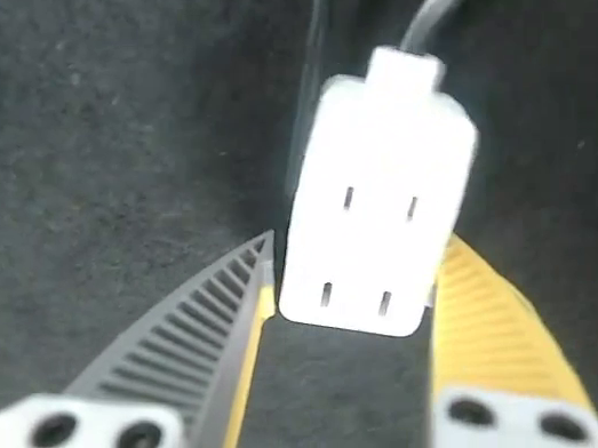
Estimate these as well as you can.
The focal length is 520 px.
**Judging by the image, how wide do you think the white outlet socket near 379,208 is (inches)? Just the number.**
1.1

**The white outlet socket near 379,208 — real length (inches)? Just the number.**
2.2

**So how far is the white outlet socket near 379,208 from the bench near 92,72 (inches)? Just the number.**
2.5

